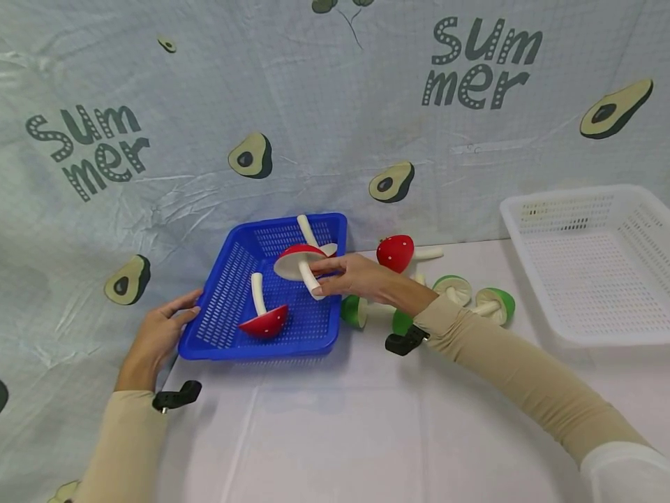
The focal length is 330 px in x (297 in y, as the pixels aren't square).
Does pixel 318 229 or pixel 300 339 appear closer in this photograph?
pixel 300 339

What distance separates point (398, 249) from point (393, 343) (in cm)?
24.4

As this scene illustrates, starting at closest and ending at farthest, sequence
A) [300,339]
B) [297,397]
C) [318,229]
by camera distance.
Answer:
[297,397]
[300,339]
[318,229]

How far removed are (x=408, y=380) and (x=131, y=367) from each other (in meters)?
0.409

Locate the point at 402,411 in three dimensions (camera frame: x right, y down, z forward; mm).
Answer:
(104, 273, 507)

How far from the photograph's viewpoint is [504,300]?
1.736 feet

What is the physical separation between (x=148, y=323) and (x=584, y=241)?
2.677ft

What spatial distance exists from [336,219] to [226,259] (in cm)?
24.2

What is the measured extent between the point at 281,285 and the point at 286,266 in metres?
0.140

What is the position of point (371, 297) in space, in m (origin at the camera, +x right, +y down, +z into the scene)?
(0.055, 0.075, 0.490)

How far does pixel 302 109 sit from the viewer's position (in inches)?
21.90

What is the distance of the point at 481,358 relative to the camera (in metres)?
0.376

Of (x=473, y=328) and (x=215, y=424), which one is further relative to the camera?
(x=215, y=424)

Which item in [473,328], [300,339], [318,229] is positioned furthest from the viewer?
[318,229]

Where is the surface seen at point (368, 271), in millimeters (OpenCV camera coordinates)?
(49, 33, 480)

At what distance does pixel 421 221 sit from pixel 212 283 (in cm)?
44.2

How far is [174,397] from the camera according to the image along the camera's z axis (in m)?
0.500

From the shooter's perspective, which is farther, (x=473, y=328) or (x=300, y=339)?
(x=300, y=339)

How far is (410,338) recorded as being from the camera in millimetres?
443

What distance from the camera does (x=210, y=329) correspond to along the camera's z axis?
0.618 metres

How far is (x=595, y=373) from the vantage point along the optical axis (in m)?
0.463

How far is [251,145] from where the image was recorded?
2.008ft

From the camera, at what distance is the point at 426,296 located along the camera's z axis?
0.438 metres
